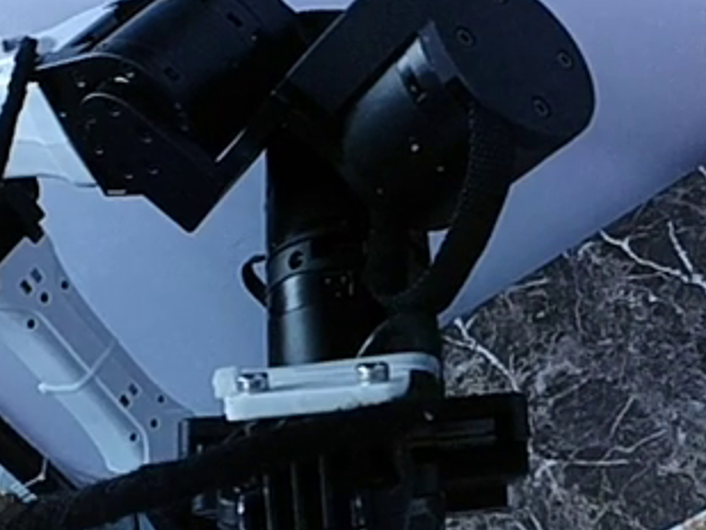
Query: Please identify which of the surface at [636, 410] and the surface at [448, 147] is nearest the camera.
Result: surface at [448, 147]
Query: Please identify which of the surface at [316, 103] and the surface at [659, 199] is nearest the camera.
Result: surface at [316, 103]
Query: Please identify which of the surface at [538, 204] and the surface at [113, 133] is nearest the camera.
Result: surface at [113, 133]
